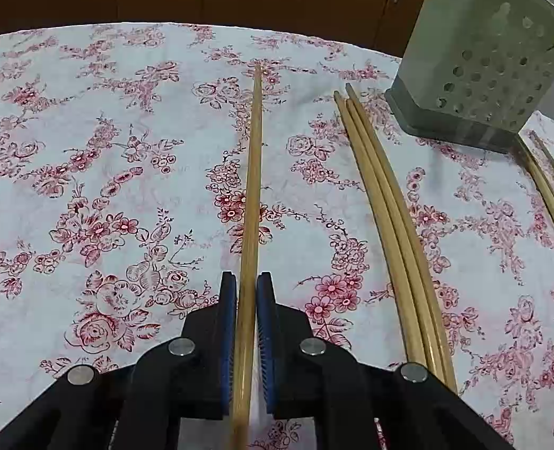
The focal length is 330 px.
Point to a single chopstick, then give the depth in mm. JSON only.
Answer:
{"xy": [250, 229], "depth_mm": 147}

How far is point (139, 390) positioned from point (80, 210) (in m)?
0.110

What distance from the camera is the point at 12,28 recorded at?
0.989 metres

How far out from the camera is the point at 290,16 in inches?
45.51

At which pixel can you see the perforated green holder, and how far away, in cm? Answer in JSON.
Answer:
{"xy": [485, 70], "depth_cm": 17.8}

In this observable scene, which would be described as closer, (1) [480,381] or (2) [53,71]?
(1) [480,381]

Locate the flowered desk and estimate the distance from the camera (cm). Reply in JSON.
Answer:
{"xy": [34, 202], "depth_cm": 13.4}

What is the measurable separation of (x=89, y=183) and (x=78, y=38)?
0.695ft

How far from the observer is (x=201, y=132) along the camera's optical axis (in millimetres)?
185

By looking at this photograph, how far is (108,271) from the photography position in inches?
4.91

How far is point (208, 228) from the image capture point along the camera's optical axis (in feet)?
0.484

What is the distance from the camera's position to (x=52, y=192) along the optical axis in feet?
0.459

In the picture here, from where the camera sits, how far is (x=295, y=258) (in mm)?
147

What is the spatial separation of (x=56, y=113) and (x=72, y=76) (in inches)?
1.99

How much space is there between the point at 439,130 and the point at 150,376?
24.9 cm

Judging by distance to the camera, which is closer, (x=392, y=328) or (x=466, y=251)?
(x=392, y=328)

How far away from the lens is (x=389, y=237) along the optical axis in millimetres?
159

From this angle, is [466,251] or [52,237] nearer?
[52,237]

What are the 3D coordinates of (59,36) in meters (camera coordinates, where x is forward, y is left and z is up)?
(0.241, 0.222, 0.193)

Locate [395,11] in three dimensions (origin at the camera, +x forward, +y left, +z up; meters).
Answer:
(1.123, -0.536, 0.896)
